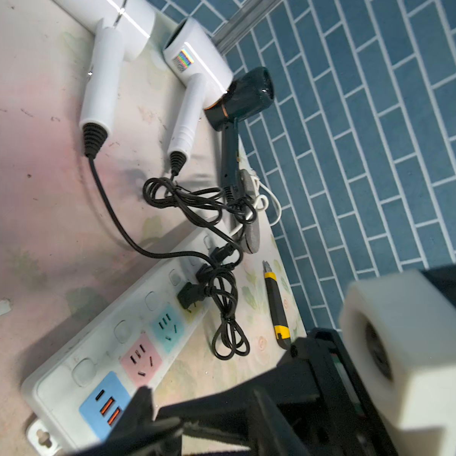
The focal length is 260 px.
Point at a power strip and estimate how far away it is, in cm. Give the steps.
Location: (121, 353)
Opposite edges: (90, 322), (145, 385)
Size in the image = sqrt((145 - 90)^2 + (385 - 322)^2) = 84 px
Actual size ≈ 6.9 cm
Distance = focal length * actual size / size in the image = 260 * 6.9 / 84 = 21.4 cm
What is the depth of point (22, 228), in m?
0.205
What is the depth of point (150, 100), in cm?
36.9
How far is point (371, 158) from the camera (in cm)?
52.5
